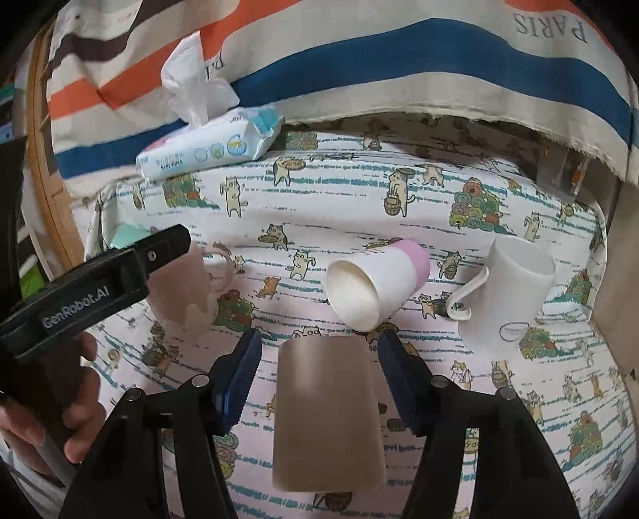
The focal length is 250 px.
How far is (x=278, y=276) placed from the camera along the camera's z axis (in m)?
0.34

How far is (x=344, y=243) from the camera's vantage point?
1.027 feet

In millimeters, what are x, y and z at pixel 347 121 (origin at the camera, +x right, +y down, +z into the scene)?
(46, -247, 354)

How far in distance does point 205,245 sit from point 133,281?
0.937 feet

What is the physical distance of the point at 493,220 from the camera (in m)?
0.24

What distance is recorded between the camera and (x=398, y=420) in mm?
169

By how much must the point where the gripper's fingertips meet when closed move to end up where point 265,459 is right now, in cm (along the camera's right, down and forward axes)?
(-4.3, 11.2, 1.6)

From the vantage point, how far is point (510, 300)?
0.17m

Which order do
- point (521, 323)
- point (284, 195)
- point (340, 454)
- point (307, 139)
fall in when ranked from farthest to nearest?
point (307, 139) → point (284, 195) → point (521, 323) → point (340, 454)

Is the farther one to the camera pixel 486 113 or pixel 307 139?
pixel 307 139

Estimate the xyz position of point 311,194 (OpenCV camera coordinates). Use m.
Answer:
(-0.009, -0.085, 0.270)

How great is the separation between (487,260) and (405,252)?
0.09 meters

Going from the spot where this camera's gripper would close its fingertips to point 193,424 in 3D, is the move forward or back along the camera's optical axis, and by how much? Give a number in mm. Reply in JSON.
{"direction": "back", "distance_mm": 75}

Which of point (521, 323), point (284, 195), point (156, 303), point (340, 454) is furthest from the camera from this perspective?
point (284, 195)

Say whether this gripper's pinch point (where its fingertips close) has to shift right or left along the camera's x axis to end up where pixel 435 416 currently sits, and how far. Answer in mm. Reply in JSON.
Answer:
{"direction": "right", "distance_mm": 35}

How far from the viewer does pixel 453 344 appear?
22.8 cm

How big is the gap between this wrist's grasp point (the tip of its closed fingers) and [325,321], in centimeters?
13.9

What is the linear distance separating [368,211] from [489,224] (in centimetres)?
15.6

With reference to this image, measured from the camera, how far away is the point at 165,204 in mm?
320

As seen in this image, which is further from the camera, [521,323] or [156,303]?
[156,303]

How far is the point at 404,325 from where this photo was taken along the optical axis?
258mm

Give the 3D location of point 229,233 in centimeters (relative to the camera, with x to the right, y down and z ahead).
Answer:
(-12.2, -4.8, 31.5)

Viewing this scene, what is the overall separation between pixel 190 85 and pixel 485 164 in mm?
418

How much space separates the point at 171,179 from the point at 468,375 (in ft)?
1.46

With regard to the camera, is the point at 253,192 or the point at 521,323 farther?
the point at 253,192

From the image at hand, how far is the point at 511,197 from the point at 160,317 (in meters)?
0.44

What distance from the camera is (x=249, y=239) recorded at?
0.32 m
